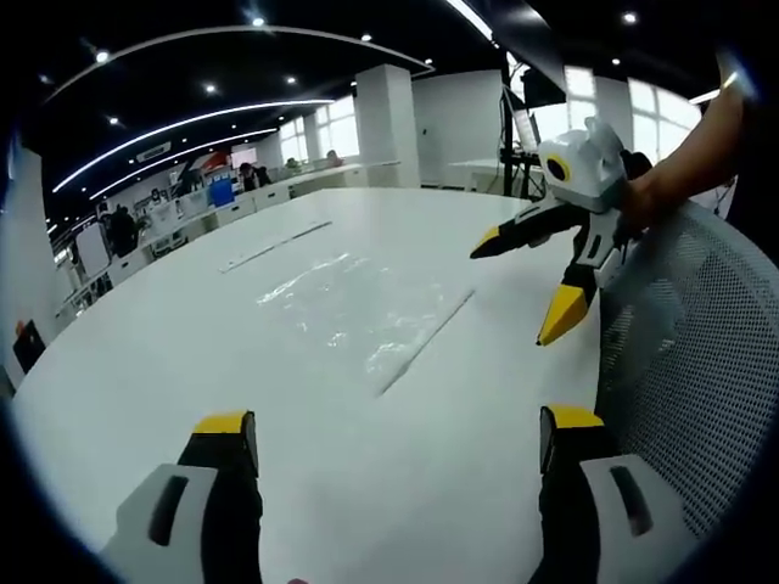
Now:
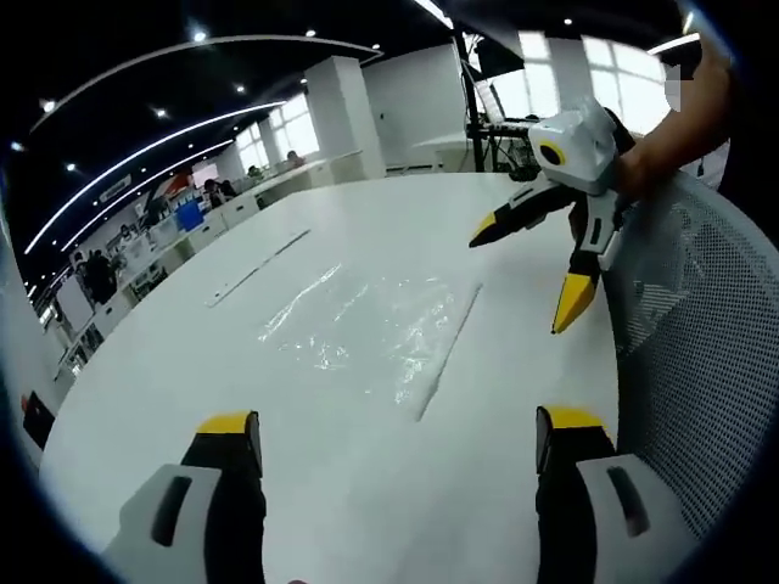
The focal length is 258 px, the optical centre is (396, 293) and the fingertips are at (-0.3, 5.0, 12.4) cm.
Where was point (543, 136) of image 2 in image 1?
[550, 149]
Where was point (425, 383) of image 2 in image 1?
[397, 363]
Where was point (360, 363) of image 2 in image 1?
[344, 339]
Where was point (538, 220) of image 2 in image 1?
[542, 240]
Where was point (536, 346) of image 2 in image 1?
[519, 354]
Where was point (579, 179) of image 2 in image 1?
[583, 195]
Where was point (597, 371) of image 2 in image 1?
[577, 388]
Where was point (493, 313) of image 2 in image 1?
[482, 319]
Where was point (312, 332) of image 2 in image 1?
[308, 307]
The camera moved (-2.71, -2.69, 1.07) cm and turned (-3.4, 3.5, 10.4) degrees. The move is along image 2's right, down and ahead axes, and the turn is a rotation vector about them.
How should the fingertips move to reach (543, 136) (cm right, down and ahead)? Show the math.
Match in image 1: (550, 149)
Lens distortion: too large to triangulate
Estimated depth ≈ 17.9 cm
Right of the camera ≈ 13.7 cm
Down from the camera ≈ -14.6 cm
From the fingertips = (right, down, depth) - fingertips = (13.7, -14.6, 17.9) - (-0.3, 5.0, 12.4) = (14.0, -19.6, 5.5) cm
Would closing now pinch that exact spot? no
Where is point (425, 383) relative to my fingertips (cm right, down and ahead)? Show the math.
Match in image 1: (397, 363)
Lens distortion: small
Corrected for the turn = (397, 363) rotated by (3.4, -3.5, -10.4) degrees = (392, 347)
Disparity in y = 347 - 383 = -36 px
Pixels from centre = 347 - 293 = 54 px
Depth = (focal length × move down - pixels from centre × move ahead) / disparity = (258 × (-2.69) - 54 × 1.07) / (-36) = (-694.02 - 57.78) / (-36) = -751.8 / (-36) = 20.9 cm
Right of the camera ≈ 2.4 cm
Down from the camera ≈ 7.7 cm
From the fingertips = (right, down, depth) - fingertips = (2.4, 7.7, 20.9) - (-0.3, 5.0, 12.4) = (2.7, 2.7, 8.5) cm
Would closing now pinch that exact spot? no
